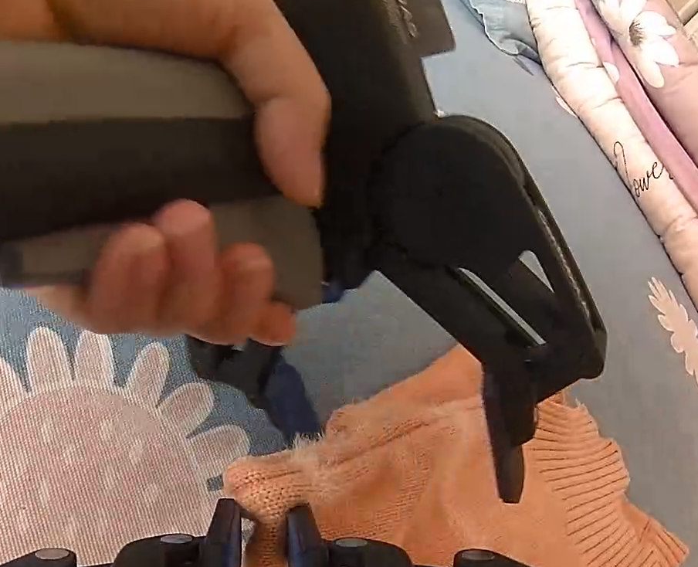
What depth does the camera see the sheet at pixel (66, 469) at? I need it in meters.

Around 0.18 m

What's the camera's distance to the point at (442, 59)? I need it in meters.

Around 0.60 m

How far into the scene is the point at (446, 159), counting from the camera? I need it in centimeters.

Around 16 cm

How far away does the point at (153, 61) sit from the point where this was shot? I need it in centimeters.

Around 13 cm

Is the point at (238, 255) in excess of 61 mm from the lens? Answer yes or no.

Yes

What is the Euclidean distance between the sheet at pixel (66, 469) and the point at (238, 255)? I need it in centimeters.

Around 11 cm

